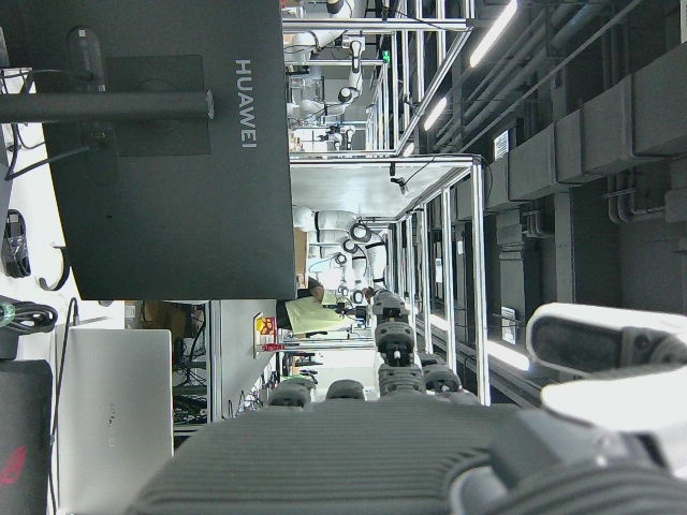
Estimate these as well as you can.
**Question:** How far off is the spot at pixel [203, 432] from whoever took this picture? [m] Digits only.
**Answer:** 0.100

**Question:** Estimate the real-world distance between the spot at pixel [123, 414] and the spot at pixel [117, 358]. [m] Digits only.
**Answer:** 0.097

**Question:** Which one's nearer, the spot at pixel [1, 440] or the spot at pixel [123, 414]?
**Answer:** spot at pixel [1, 440]

**Question:** Hey, which is nearer the camera, the spot at pixel [83, 418] or the spot at pixel [149, 223]?
**Answer:** spot at pixel [149, 223]

